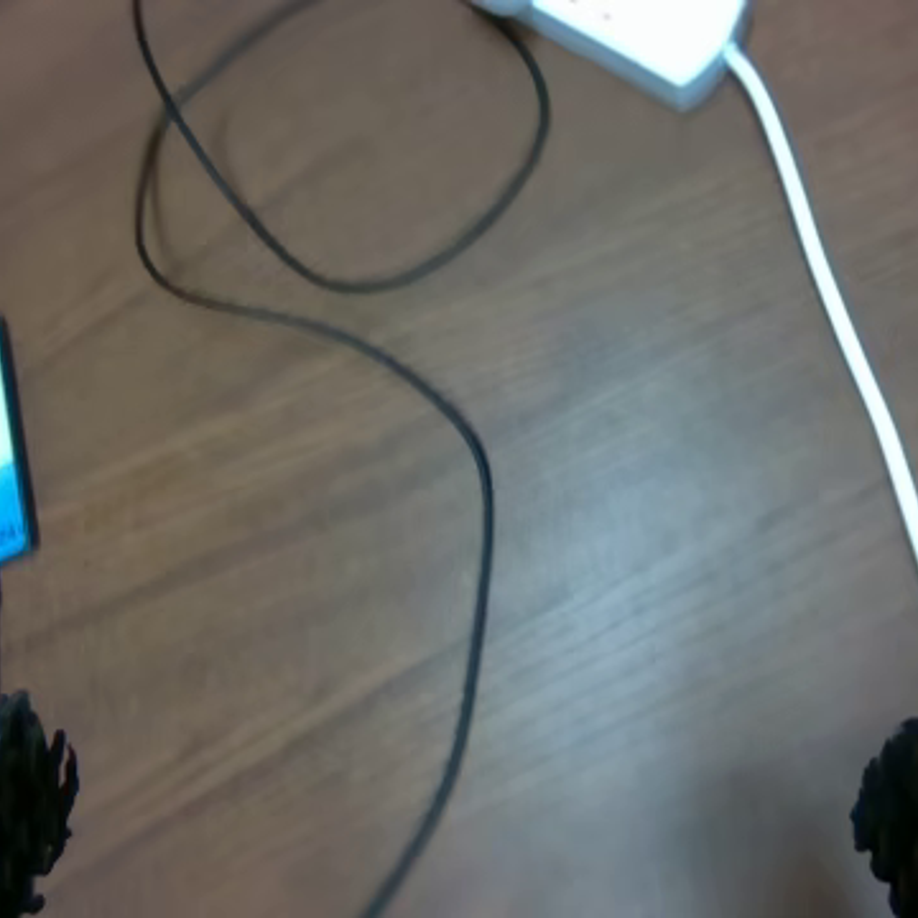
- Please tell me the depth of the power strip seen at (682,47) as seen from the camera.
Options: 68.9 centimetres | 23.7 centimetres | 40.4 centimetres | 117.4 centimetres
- 40.4 centimetres
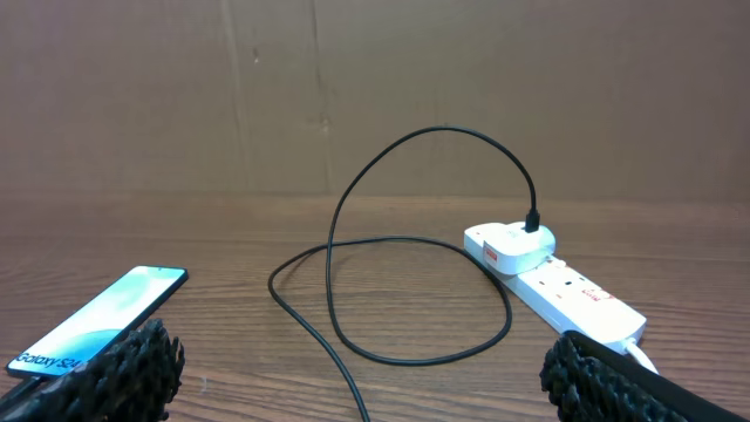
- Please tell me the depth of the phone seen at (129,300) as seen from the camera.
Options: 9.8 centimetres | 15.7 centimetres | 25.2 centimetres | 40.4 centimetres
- 40.4 centimetres
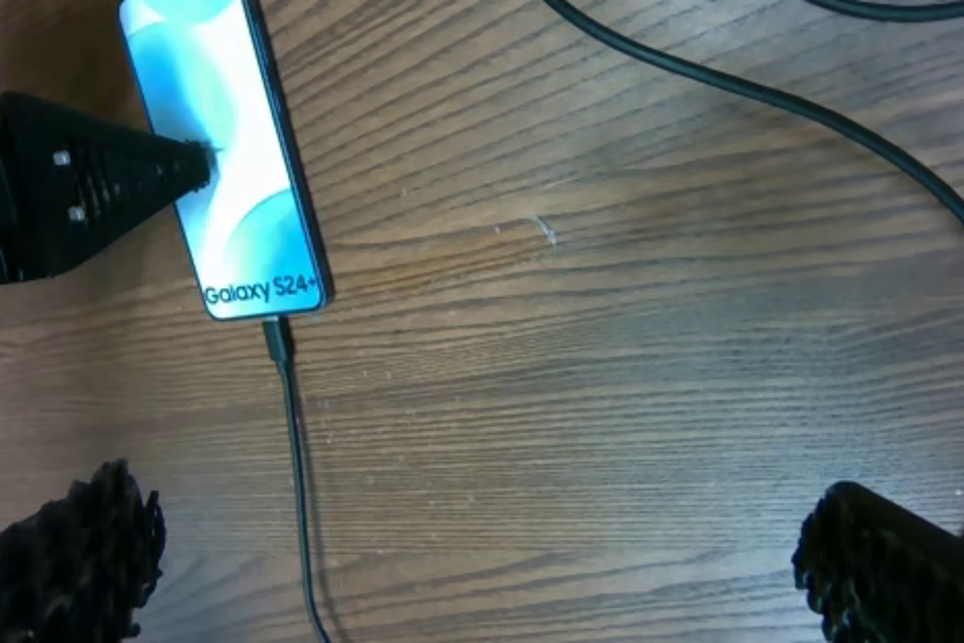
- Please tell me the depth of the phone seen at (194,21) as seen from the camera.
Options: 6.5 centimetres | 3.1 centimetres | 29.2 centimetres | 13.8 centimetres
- 29.2 centimetres
